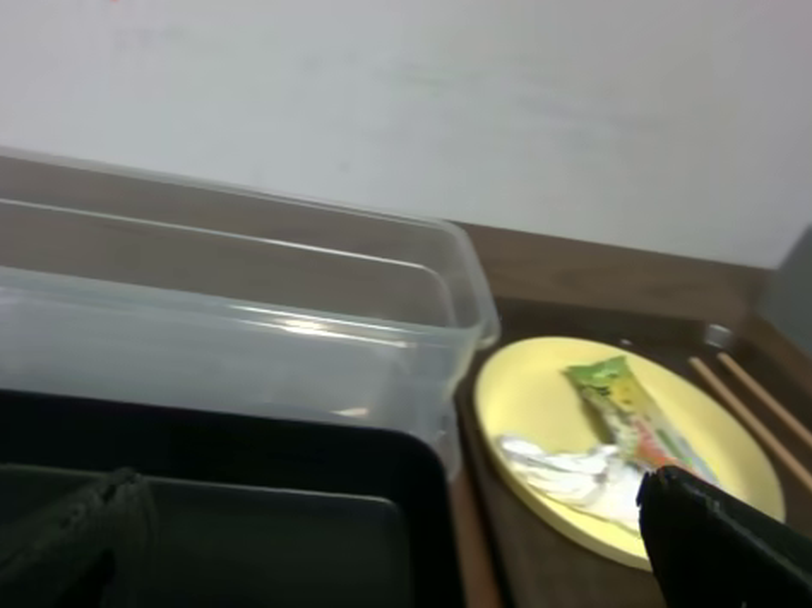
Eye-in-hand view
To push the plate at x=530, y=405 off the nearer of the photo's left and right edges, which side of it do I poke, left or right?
left

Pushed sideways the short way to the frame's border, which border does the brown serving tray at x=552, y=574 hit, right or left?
right

